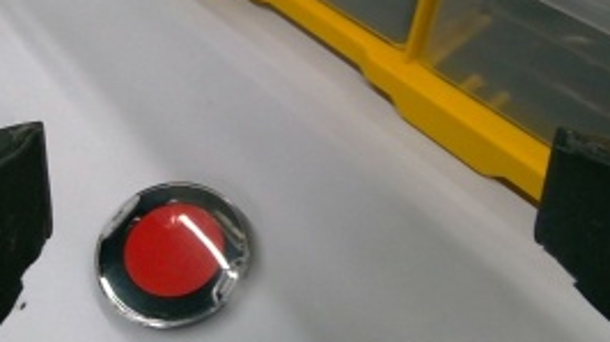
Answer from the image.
If you stood in front of the camera, facing it, which way, right or left, would you turn your head to look straight at the round red-and-black disc at <173, 242>?
=> right
Which way should the round red-and-black disc at <173, 242> slide to get farther from the centre of the photo, left or right?
=> left
